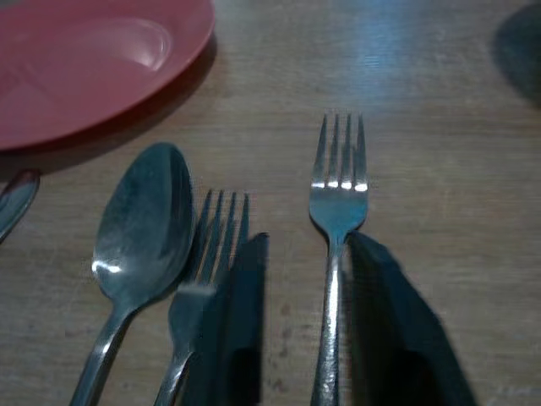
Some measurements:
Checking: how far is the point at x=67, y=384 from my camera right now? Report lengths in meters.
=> 0.105 m
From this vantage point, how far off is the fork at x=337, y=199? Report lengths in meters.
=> 0.135 m
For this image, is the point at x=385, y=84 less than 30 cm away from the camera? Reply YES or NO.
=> YES
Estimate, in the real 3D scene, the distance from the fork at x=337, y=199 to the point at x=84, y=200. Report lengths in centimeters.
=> 10.9 cm
